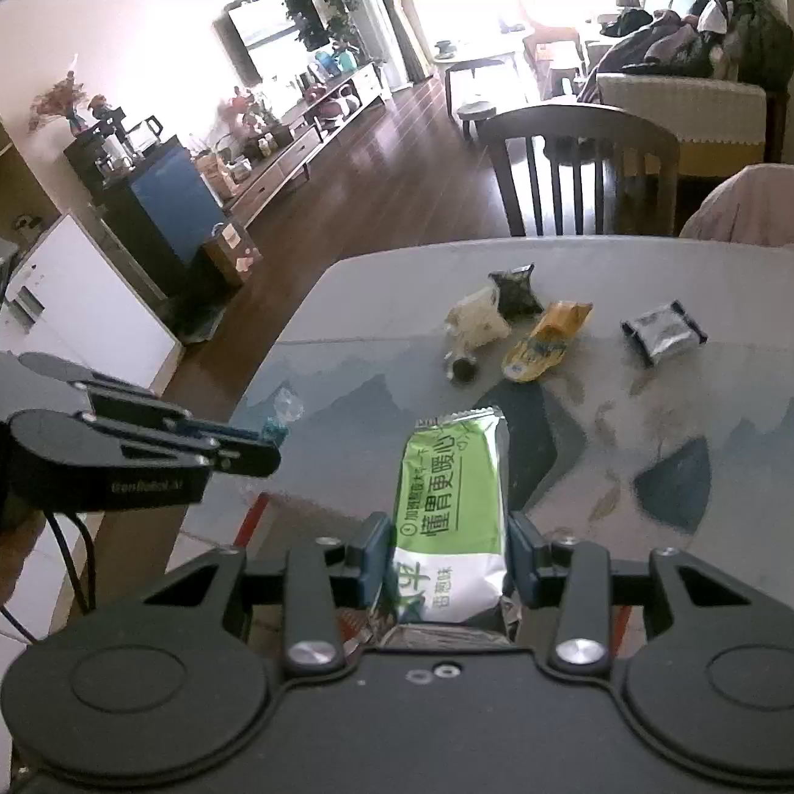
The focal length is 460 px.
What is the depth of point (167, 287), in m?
1.99
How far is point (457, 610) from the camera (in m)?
0.12
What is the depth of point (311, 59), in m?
2.95
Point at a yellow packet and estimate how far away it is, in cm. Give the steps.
Pixel: (541, 351)
Opposite edges: (534, 328), (564, 354)
Size in the image = √((564 − 534)² + (354 − 328)²) = 40 px
Physical size ≈ 4.1 cm
Depth = focal length × physical size ÷ size in the image = 460 × 4.1 ÷ 40 = 47.1 cm
